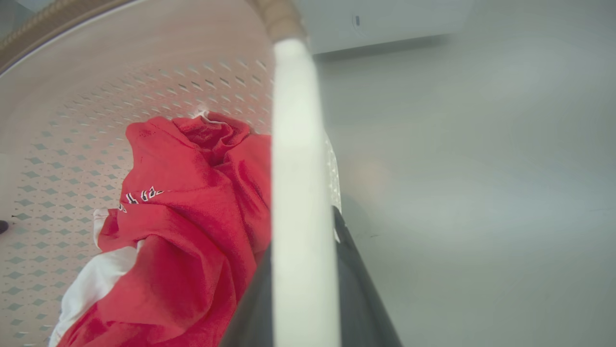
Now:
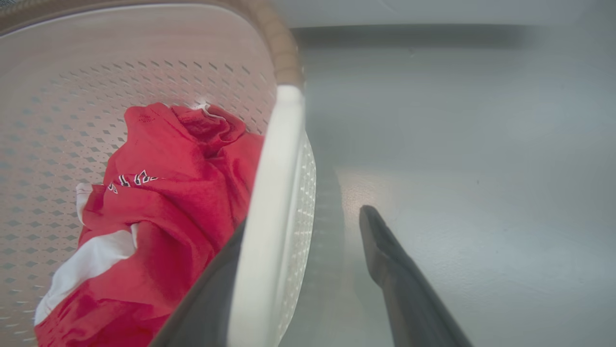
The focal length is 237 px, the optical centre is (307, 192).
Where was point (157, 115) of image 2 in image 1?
moved
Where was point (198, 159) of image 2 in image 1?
moved
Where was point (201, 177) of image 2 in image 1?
moved
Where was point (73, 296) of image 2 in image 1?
moved
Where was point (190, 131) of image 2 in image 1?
moved
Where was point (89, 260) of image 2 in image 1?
moved
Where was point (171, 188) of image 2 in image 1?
moved
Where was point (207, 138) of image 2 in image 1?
moved
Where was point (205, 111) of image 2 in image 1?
moved
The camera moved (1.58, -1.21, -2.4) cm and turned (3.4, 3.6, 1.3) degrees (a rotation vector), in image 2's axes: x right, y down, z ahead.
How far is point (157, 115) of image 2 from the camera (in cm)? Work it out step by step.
Same point in image 1: it moved, so can't triangulate
Depth ≈ 16.4 cm
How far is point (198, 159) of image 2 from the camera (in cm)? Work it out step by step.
Same point in image 1: it moved, so can't triangulate
Depth ≈ 16.0 cm
